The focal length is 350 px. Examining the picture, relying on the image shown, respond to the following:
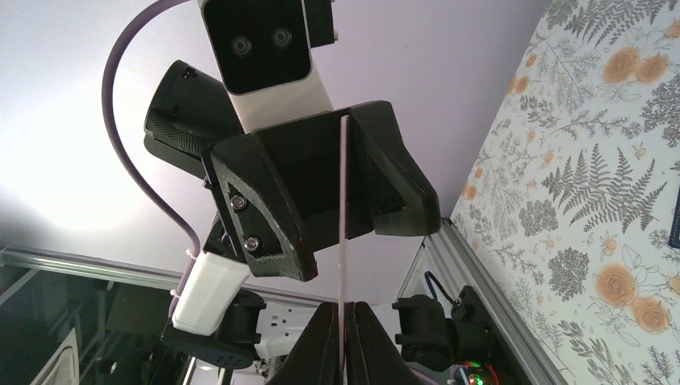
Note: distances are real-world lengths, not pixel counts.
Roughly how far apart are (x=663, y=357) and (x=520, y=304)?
176 mm

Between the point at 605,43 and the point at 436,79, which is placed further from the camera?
the point at 436,79

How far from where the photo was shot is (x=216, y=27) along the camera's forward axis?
0.141m

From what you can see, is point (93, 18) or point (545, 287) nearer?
point (545, 287)

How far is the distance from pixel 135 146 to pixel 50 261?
1.135 ft

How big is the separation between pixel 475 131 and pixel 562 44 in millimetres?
216

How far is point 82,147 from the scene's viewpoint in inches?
25.09

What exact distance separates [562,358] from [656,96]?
29.9 cm

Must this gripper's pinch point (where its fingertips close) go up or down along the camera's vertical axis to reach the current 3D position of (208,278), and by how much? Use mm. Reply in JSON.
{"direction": "down", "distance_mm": 54}

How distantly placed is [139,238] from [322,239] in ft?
2.320

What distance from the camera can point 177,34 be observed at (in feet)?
1.801

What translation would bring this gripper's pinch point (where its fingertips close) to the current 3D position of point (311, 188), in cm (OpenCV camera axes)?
(-1.7, -3.8, 8.1)

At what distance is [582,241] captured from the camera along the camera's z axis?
398 millimetres

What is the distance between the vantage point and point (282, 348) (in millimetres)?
446

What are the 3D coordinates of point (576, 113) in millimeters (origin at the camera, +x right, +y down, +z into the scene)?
(306, -107, 445)

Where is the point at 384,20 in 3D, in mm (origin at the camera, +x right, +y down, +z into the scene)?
(72, -295, 578)

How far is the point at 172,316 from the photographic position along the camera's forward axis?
420 millimetres

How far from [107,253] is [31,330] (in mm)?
3286

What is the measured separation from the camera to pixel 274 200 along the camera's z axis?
116 millimetres

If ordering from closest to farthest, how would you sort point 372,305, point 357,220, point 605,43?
1. point 357,220
2. point 605,43
3. point 372,305

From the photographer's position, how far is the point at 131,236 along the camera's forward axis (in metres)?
0.736

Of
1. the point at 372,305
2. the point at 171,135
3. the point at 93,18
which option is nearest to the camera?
the point at 171,135

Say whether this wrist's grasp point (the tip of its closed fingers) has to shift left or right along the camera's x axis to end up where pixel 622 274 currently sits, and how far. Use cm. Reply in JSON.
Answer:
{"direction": "right", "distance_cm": 28.2}

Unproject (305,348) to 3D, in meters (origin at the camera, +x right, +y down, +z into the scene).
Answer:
(-0.007, 0.029, 0.066)

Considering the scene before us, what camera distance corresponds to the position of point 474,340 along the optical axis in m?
0.482

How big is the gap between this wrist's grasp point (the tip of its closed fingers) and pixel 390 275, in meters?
0.773

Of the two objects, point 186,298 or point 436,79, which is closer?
point 186,298
